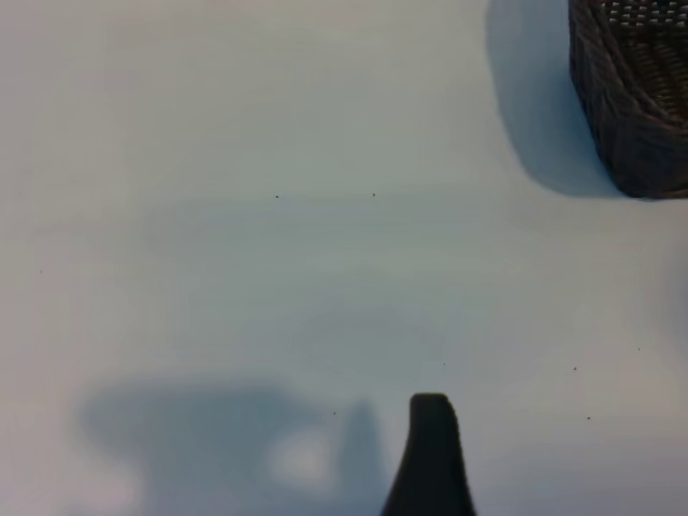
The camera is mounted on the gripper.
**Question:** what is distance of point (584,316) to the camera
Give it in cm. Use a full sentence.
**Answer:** Point (584,316) appears at a camera distance of 27.6 centimetres.

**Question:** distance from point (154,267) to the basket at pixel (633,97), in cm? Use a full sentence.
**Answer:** Point (154,267) and the basket at pixel (633,97) sit about 25.4 centimetres from each other.

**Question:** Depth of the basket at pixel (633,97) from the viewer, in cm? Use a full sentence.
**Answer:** The camera is separated from the basket at pixel (633,97) by 27.0 centimetres.

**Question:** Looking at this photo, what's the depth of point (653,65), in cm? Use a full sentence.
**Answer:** The camera is separated from point (653,65) by 35.3 centimetres.

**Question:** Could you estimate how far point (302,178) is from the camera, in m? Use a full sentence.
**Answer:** Point (302,178) is at a depth of 0.319 metres.

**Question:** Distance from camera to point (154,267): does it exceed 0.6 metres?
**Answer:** No.

